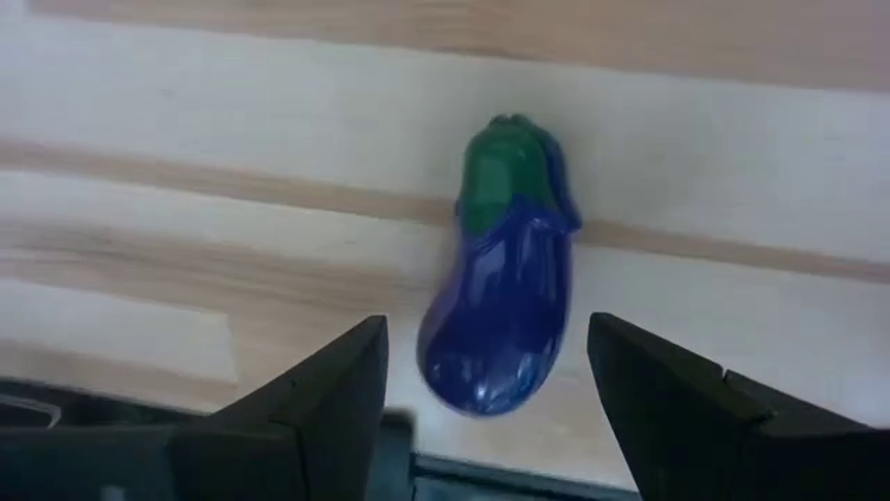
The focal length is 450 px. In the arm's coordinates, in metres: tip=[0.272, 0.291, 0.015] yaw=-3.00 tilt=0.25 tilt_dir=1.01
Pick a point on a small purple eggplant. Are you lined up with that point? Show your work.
Small purple eggplant: at (504, 301)
Going straight down, the gripper lands at: (490, 330)
Error right in the image ≈ 0.003 m
Error up in the image ≈ 0.011 m
Image right, in the arm's axes = (cos(yaw), sin(yaw)) = (cos(-3.00), sin(-3.00)) = (-0.990, -0.141)
Image up, in the arm's axes = (-sin(yaw), cos(yaw)) = (0.141, -0.990)
Move = error right × image right + error up × image up = 0.003 × (-0.990, -0.141) + 0.011 × (0.141, -0.990) = (-0.001, -0.011) m
Target = tip + move = (0.272, 0.291) + (-0.001, -0.011) = (0.271, 0.280) m
Distance to move = √((-0.001)² + (-0.011)²) = 0.011 m
Lined up (within 0.02 m)? 0.011 < 0.02, so yes
